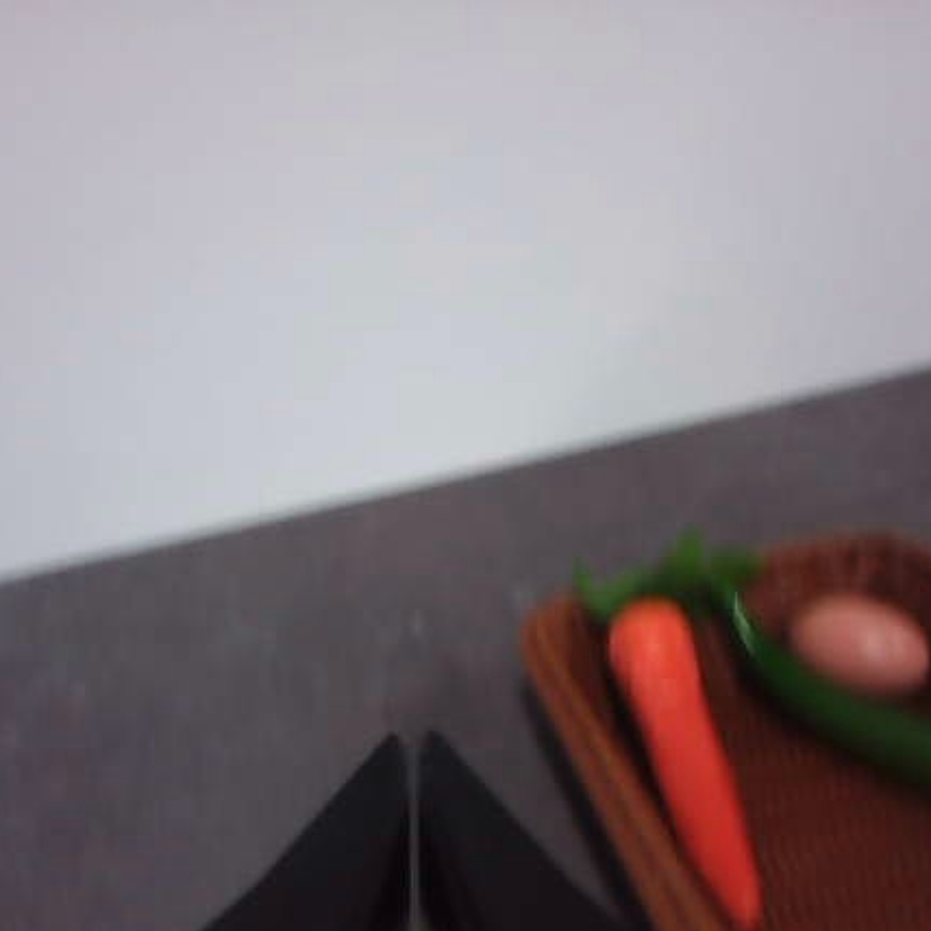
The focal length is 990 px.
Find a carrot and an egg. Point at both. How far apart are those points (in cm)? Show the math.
Carrot: pixel (686, 751), depth ~ 38.5 cm
Egg: pixel (860, 644), depth ~ 42.9 cm
Offset in the image plane ~ 9.4 cm
Depth offset = 42.9 - 38.5 = 4.4 cm
Straight-line distance = sqrt(offset in the image plane**2 + depth offset**2) = sqrt(9.4**2 + 4.4**2) = 10.4 cm
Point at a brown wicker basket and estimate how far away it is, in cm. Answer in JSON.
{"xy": [877, 916], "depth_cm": 34.8}
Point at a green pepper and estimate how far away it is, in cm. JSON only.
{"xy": [899, 729], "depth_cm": 38.9}
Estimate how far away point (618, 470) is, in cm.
74.2
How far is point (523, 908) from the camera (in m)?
0.081
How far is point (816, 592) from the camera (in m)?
0.476
